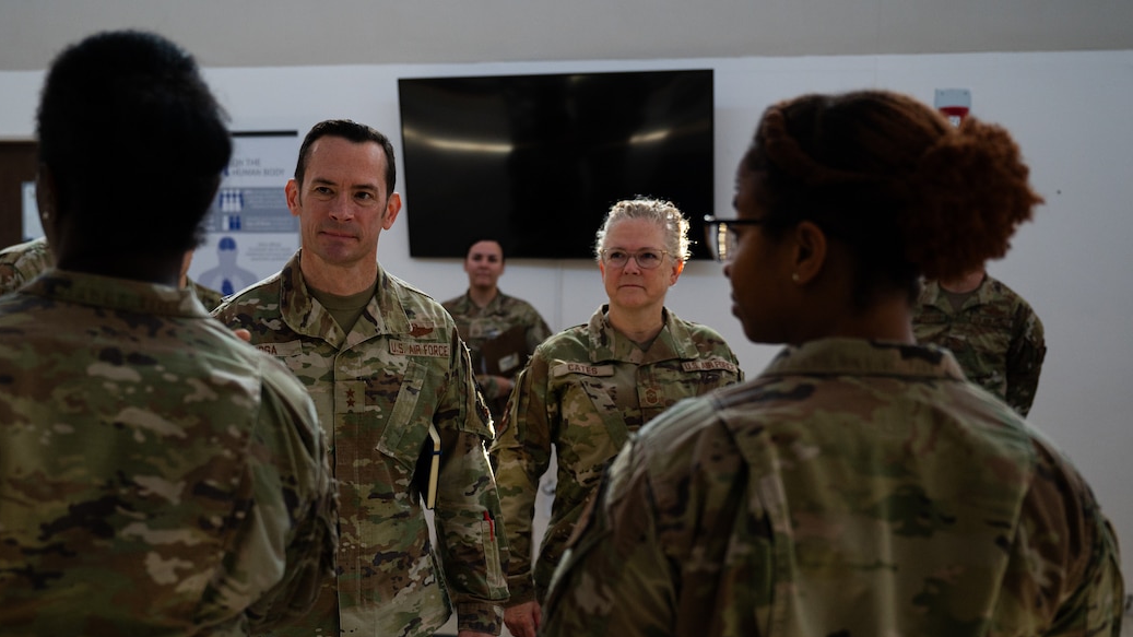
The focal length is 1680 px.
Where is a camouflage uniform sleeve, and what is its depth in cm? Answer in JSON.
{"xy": [624, 618], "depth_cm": 190.8}
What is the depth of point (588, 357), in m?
3.22
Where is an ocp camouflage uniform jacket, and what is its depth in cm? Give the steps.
Location: (387, 466)
Opposite edges: (296, 254), (426, 635)
Apparent size = √((426 - 296)² + (635 - 254)²) = 403 px
Real size ≈ 66.5 cm
Depth = focal length · real size / apparent size = 1680 · 66.5 / 403 = 277.2 cm
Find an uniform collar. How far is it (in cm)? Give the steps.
Location: (116, 294)
Opposite edges: (24, 284), (203, 307)
Apparent size = √((203 - 24)² + (307 - 284)²) = 180 px
Real size ≈ 20.5 cm
Depth = focal length · real size / apparent size = 1680 · 20.5 / 180 = 191.3 cm
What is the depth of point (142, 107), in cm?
188.1
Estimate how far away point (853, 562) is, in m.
1.84
